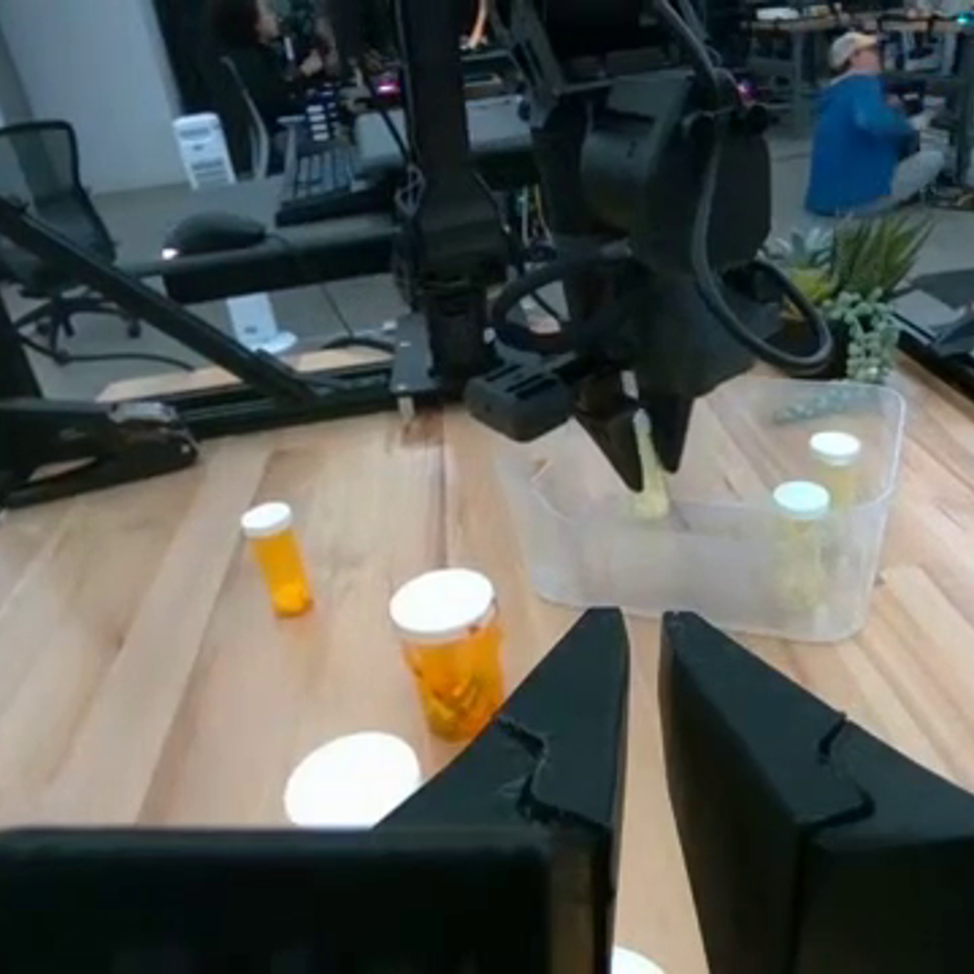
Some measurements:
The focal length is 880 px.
<question>To widen the gap between the bottle at 269,531 and the white cap at 445,599 by nudging only the white cap at 445,599, which side of the white cap at 445,599 do you touch, right or left, in the camera's view?</question>
<answer>left</answer>
<question>Suppose a robot labels objects in order along a horizontal pass, and the bottle at 269,531 gets an earlier label than the white cap at 445,599. Did it start at the right or left?</question>
<answer>left</answer>
